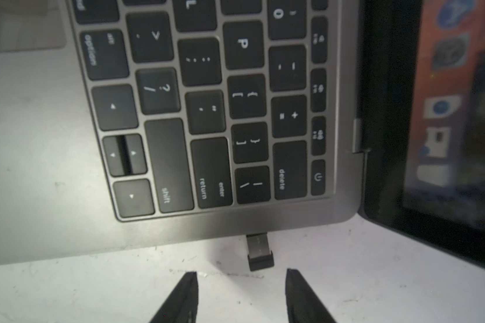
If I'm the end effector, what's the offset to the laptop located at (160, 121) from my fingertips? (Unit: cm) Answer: 3.6 to the left, 6.7 up, 2.4 forward
